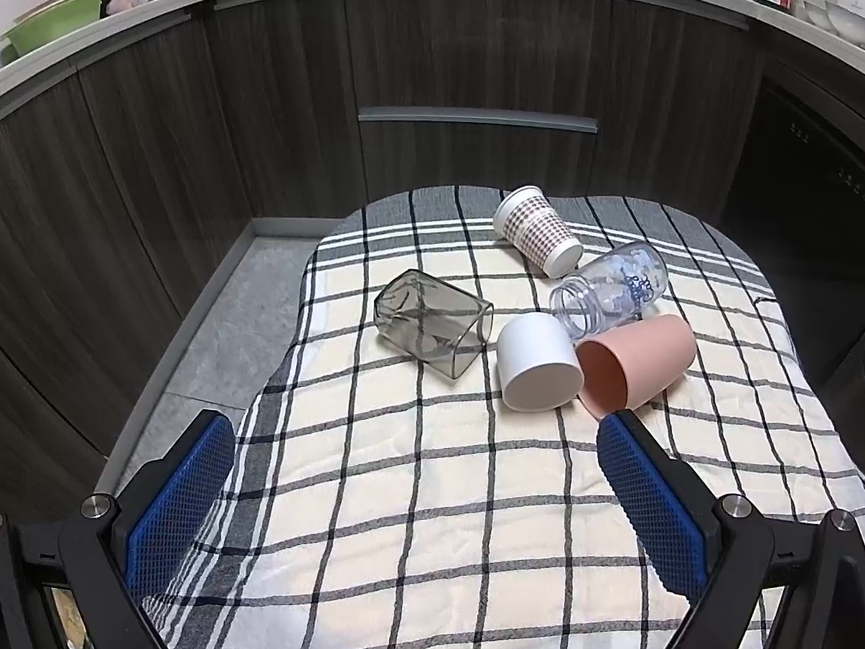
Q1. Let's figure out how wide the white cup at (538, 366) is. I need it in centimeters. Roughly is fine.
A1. Something like 6 centimeters.

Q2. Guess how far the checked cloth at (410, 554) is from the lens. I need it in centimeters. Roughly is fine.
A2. The camera is 28 centimeters from the checked cloth at (410, 554).

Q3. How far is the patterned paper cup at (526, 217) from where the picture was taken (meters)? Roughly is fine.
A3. Maybe 0.48 meters.

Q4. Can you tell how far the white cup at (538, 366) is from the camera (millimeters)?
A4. Close to 324 millimeters.

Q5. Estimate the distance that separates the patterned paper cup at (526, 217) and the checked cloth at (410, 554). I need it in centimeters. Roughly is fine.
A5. Roughly 36 centimeters in a straight line.

